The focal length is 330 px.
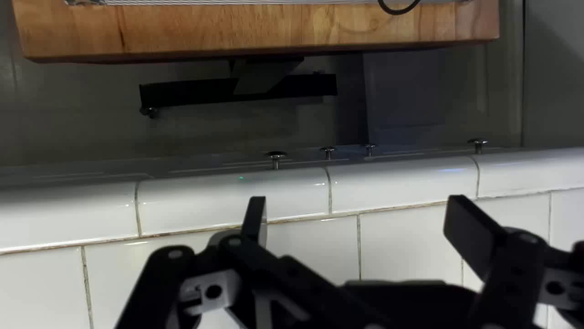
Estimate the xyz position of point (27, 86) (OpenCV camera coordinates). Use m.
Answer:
(-0.827, -0.250, 1.039)

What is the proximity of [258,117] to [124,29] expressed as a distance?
0.794m

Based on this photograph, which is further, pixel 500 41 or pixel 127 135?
pixel 127 135

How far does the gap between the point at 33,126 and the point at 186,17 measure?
37.04 inches

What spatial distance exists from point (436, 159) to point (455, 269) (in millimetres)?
112

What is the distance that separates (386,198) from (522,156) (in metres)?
0.164

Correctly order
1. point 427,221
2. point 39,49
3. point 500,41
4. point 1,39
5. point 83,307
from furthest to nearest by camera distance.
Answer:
point 1,39
point 500,41
point 39,49
point 427,221
point 83,307

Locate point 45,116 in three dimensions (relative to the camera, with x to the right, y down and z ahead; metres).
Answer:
(-0.781, -0.158, 1.053)

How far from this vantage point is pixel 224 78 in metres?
1.077

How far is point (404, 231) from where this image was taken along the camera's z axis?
31.7cm

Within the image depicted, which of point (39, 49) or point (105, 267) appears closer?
point (105, 267)

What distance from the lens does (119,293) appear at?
0.261 meters

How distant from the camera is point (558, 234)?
36.4 centimetres

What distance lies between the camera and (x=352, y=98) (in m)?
1.246

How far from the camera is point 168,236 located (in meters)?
0.266

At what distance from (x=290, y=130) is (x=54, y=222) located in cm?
99.4

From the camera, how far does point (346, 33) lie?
0.447 meters

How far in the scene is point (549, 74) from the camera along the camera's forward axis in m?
0.558

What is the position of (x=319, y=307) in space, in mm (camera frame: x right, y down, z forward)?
(6, 33, 78)

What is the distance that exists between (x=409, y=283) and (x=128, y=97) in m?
1.181

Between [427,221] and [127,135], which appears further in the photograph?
[127,135]

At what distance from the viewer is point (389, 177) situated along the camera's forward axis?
0.307 m

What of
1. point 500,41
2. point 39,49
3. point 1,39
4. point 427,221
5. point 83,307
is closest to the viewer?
point 83,307
